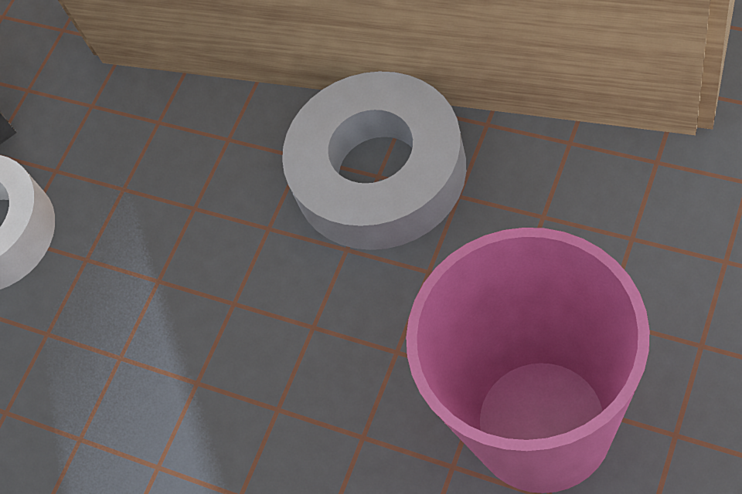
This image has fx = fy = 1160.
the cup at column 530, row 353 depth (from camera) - 38.7 cm
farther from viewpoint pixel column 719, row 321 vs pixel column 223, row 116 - Pixel column 223, row 116
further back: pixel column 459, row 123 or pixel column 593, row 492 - Pixel column 459, row 123
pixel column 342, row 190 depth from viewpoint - 42.1 cm
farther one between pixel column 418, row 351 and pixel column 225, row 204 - Pixel column 225, row 204
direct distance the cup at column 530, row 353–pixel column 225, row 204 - 13.7 cm
